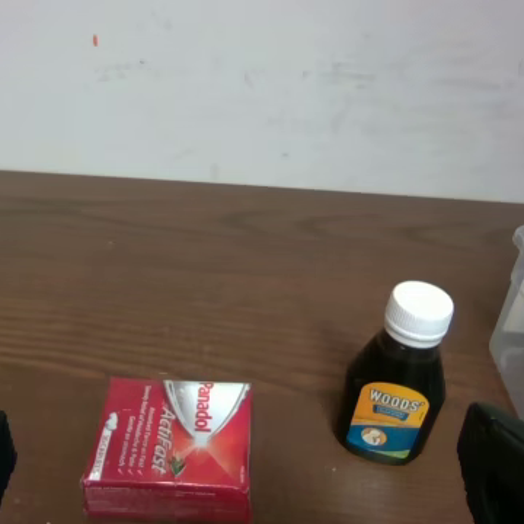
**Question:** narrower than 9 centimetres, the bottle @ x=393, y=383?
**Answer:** yes

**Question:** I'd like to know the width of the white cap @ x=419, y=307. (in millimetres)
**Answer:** ~30 millimetres

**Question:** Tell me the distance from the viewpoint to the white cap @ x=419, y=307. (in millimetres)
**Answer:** ~229 millimetres

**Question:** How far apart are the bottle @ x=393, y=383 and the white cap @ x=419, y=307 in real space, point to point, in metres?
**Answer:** ~0.045 metres

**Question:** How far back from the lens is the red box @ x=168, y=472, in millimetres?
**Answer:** ~238 millimetres

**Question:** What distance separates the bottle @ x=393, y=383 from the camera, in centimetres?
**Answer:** ~24.6 centimetres

